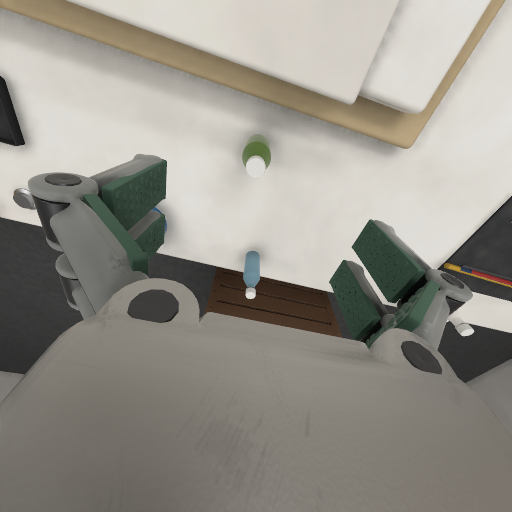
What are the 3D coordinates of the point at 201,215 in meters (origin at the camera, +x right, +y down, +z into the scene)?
(-0.144, -0.107, 0.565)

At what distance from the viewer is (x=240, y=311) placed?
2.441 ft

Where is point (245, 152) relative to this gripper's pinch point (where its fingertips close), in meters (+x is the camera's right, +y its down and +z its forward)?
(-0.021, -0.161, 0.235)

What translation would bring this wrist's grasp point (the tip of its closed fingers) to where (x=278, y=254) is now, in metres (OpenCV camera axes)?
(0.063, 0.011, 0.506)

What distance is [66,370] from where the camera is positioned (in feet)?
0.086

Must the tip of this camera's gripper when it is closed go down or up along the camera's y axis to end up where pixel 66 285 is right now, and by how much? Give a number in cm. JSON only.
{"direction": "down", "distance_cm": 2.6}

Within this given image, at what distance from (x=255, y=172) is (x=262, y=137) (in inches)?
5.69

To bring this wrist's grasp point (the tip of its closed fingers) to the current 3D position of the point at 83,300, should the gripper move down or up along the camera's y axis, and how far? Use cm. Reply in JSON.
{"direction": "down", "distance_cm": 3.0}

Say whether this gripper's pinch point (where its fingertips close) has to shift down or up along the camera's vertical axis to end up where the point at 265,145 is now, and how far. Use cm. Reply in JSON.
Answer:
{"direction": "up", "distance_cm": 17.4}

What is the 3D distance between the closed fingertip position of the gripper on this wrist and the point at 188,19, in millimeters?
350

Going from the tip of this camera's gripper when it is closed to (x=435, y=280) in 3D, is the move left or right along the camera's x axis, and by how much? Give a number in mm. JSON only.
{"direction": "right", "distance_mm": 65}

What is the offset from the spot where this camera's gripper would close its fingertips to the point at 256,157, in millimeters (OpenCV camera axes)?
(-3, -130, 188)

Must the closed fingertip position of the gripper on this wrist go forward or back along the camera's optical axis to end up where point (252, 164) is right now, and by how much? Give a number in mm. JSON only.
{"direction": "forward", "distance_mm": 190}

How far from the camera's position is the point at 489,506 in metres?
0.027

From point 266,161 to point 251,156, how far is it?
0.040 metres

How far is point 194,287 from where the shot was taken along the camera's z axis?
180.8 cm

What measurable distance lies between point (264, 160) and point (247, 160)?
0.033m

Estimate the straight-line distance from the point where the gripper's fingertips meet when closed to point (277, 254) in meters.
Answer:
0.509

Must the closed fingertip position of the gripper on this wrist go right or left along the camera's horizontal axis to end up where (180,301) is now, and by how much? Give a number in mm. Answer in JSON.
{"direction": "left", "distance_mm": 18}

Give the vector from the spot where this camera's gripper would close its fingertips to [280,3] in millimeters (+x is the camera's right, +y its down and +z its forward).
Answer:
(28, -308, 146)
